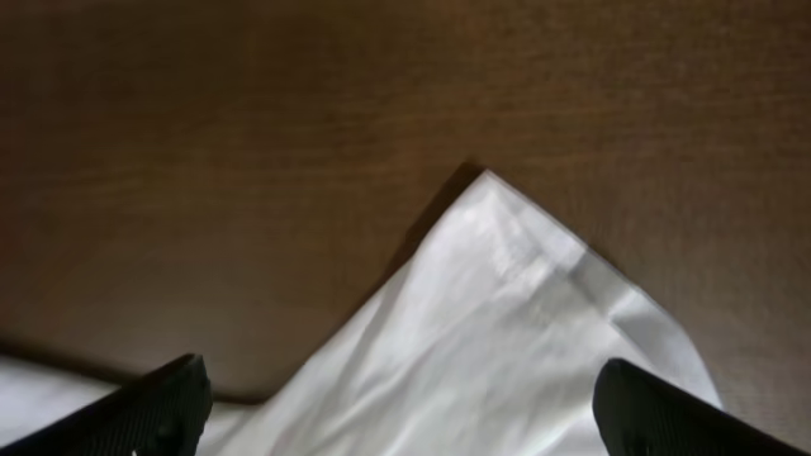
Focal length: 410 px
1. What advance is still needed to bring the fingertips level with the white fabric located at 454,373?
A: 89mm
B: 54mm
A
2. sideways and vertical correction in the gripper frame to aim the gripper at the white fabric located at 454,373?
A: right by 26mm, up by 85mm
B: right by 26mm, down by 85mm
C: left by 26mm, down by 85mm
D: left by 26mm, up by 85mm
B
